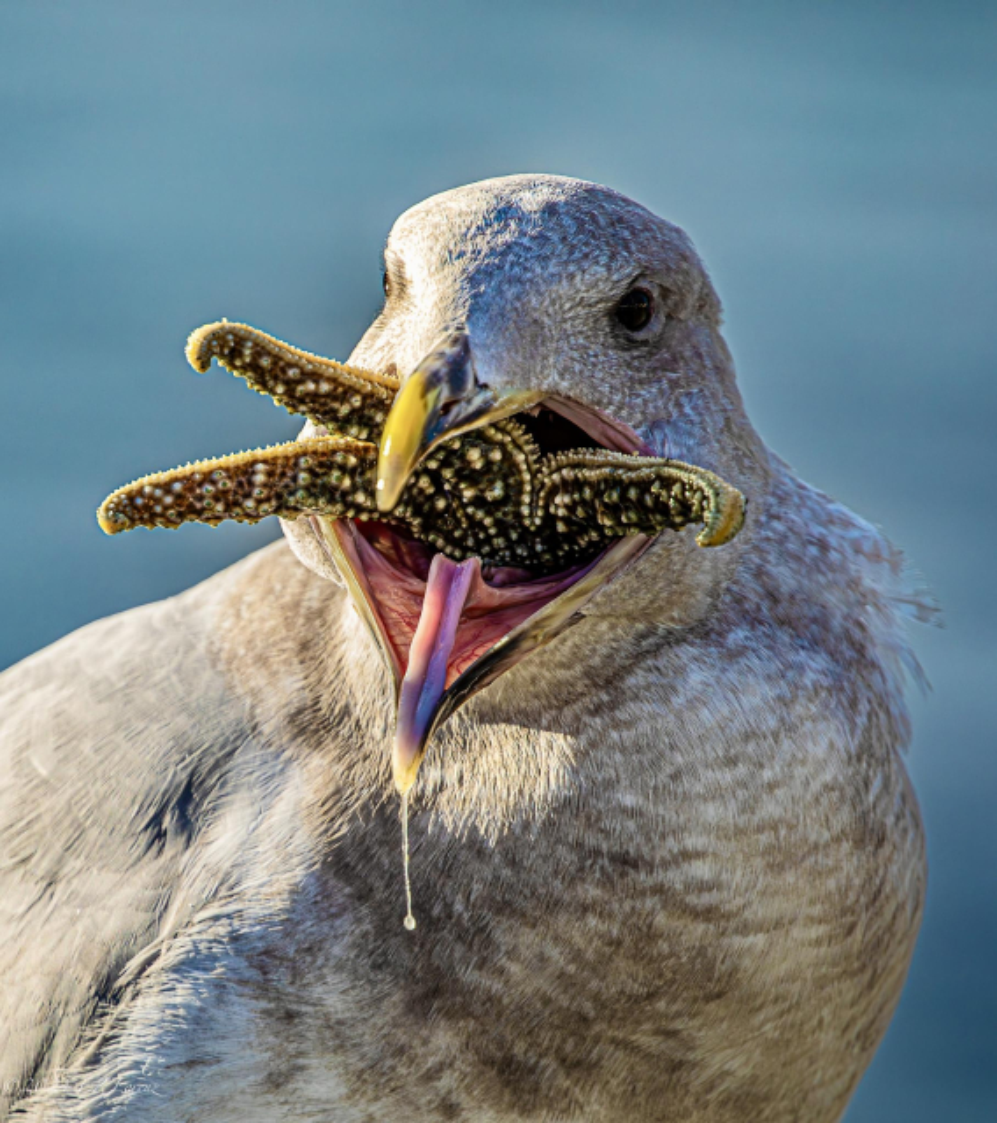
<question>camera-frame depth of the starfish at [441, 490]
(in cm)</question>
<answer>48.8</answer>
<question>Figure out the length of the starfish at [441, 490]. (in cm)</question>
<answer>12.0</answer>
